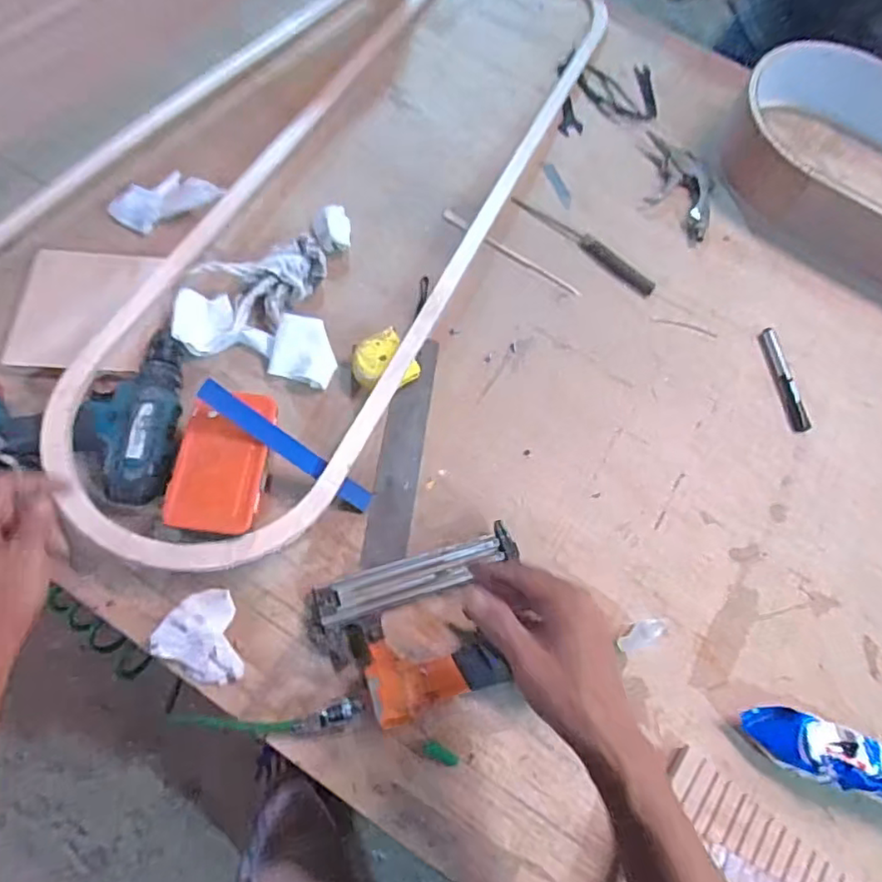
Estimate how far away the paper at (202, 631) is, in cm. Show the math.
Edge pixels: (203, 590), (203, 685)
True span across the line of sight ≈ 8.9 cm
Span in pixels = 685 - 590 = 95 px
Focal length ≈ 630 px
Distance = focal length · true span / span in pixels = 630 · 8.9 / 95 = 59.0 cm
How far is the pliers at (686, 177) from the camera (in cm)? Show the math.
Edge pixels: (647, 130), (701, 243)
True span across the line of sight ≈ 17.9 cm
Span in pixels = √((701 - 647)² + (243 - 130)²) = 125 px
Distance = focal length · true span / span in pixels = 630 · 17.9 / 125 = 90.2 cm
